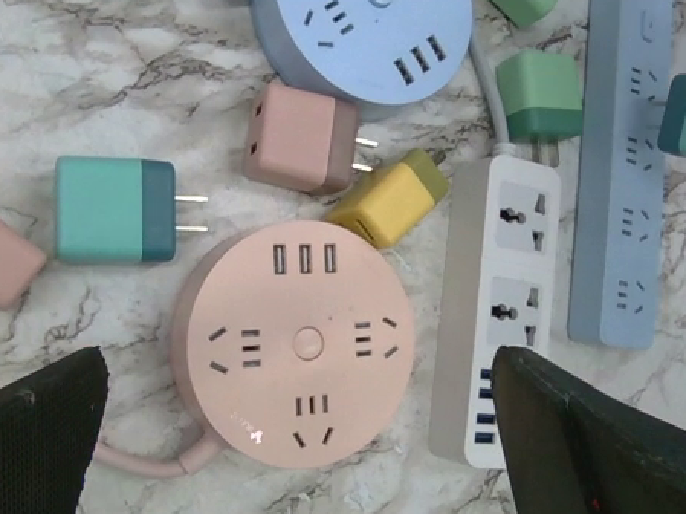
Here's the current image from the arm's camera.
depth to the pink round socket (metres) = 0.285
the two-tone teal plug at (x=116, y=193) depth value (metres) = 0.257
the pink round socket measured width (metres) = 0.110
